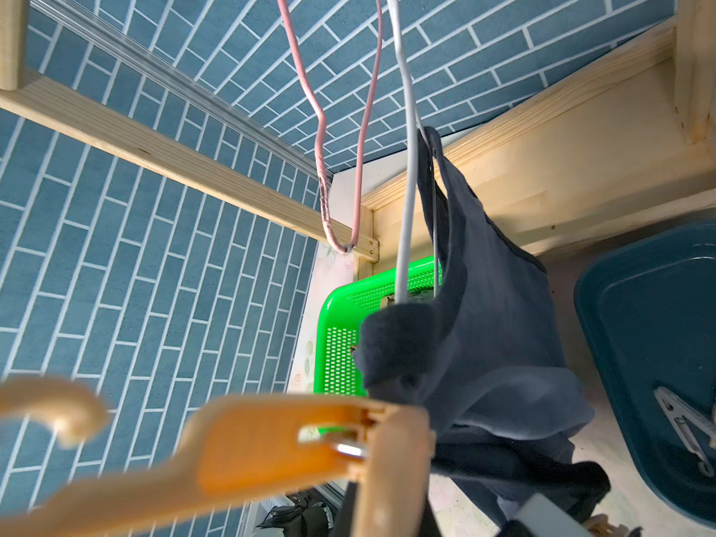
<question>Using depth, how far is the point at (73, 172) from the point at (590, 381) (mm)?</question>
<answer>893 mm</answer>
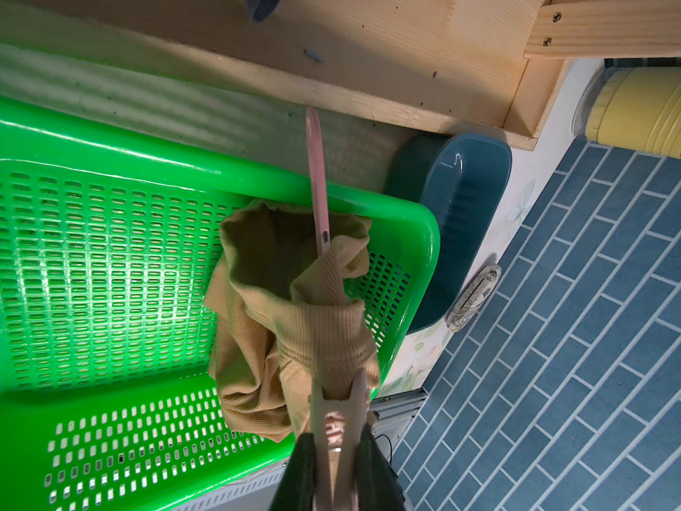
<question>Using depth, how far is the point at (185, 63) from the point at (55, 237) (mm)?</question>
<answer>138 mm</answer>
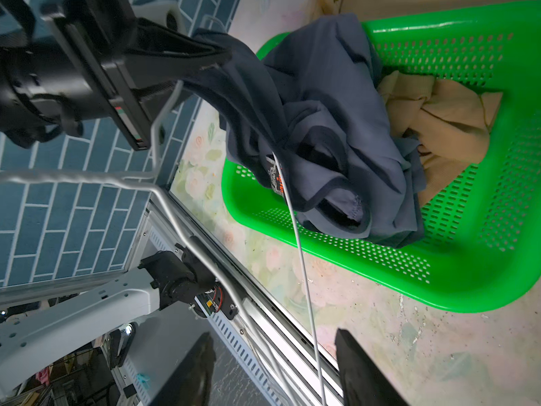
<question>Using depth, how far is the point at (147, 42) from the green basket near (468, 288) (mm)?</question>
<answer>332 mm</answer>
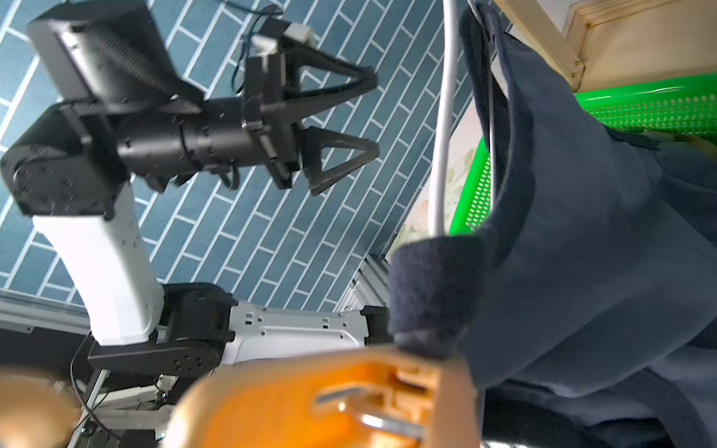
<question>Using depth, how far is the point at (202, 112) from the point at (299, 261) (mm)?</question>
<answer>580 mm</answer>
